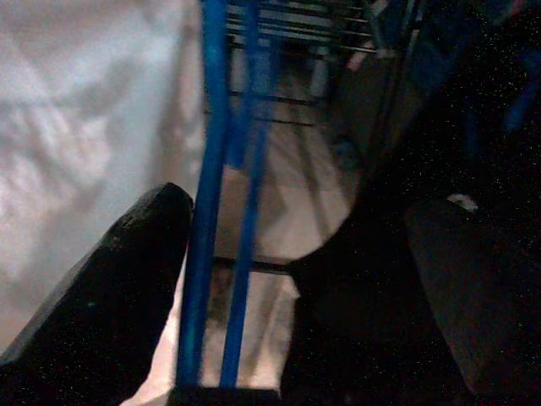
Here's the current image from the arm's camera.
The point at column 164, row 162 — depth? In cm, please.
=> About 27 centimeters
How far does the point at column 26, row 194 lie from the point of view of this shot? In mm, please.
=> About 220 millimeters
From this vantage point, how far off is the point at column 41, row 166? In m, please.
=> About 0.22 meters
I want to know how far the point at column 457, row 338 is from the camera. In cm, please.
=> About 8 centimeters
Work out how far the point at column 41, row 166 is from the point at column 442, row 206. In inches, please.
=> About 9 inches
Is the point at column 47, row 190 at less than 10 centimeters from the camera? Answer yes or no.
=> No
